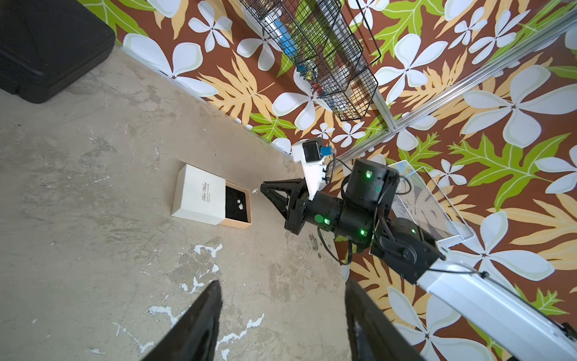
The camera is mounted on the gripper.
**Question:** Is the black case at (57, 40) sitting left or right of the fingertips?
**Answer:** Left.

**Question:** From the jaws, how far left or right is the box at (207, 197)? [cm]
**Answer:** Left: 15.7 cm.

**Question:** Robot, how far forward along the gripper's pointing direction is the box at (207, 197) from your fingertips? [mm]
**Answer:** 280 mm.

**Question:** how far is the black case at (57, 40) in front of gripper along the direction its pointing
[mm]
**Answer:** 278 mm.

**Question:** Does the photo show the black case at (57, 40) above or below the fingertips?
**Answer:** Above.

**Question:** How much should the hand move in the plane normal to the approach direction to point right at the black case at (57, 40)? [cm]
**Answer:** Left: 32.8 cm, up: 12.1 cm.

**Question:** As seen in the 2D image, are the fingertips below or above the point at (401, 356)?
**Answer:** Above.

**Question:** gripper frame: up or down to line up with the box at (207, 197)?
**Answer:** Down.

